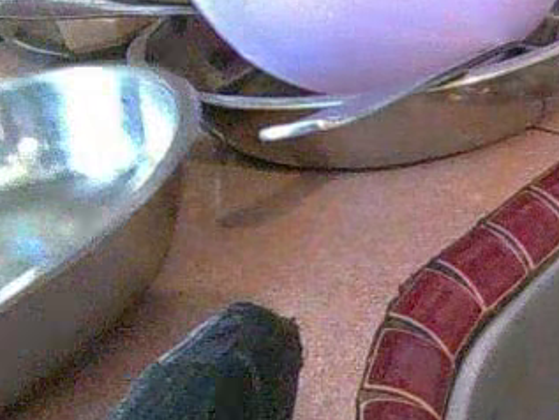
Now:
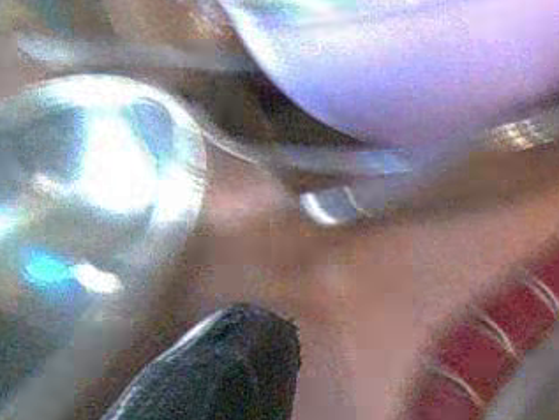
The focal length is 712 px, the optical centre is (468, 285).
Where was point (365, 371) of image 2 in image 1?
[326, 324]
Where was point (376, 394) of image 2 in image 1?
[339, 347]
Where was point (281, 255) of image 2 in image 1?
[227, 209]
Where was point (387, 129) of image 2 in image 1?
[342, 78]
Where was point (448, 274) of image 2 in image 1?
[411, 227]
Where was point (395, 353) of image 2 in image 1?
[358, 306]
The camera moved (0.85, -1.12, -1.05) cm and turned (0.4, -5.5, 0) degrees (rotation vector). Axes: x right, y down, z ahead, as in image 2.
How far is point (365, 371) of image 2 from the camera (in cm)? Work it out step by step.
Match in image 1: (326, 324)
Lens distortion: small
Corrected for the turn = (326, 324) rotated by (-0.4, 5.5, 0) degrees = (396, 328)
Disparity in y = 328 - 371 = -43 px
Pixels from centre = 328 - 285 = 43 px
Depth = (focal length * move down - pixels from centre * move ahead) / disparity = (712 * (-1.12) - 43 * (-1.05)) / (-43) = (-797.44 - (-45.15)) / (-43) = -752.29 / (-43) = 17.5 cm
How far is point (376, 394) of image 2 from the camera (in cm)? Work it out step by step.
Match in image 1: (339, 347)
Lens distortion: small
Corrected for the turn = (339, 347) rotated by (-0.4, 5.5, 0) degrees = (409, 351)
Disparity in y = 351 - 394 = -43 px
Pixels from centre = 351 - 285 = 66 px
Depth = (focal length * move down - pixels from centre * move ahead) / disparity = (712 * (-1.12) - 66 * (-1.05)) / (-43) = (-797.44 - (-69.3)) / (-43) = -728.14 / (-43) = 16.9 cm
